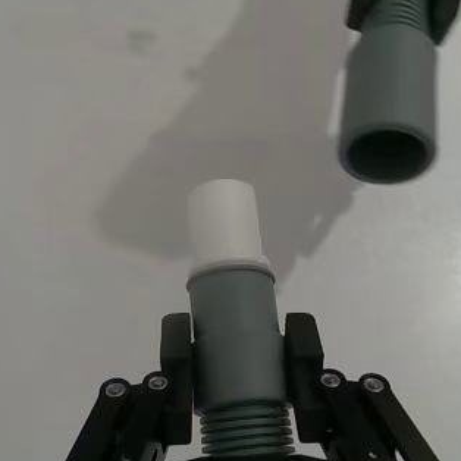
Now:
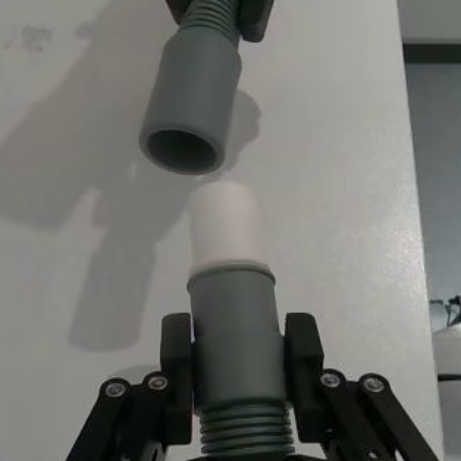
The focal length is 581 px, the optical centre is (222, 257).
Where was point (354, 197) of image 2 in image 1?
[441, 209]
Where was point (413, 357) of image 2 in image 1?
out of view
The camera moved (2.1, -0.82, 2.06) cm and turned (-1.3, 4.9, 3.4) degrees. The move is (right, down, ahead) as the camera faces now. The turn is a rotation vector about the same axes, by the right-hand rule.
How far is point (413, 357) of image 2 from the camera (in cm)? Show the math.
In image 1: out of view, so can't triangulate
Depth by eye ≈ 26.2 cm
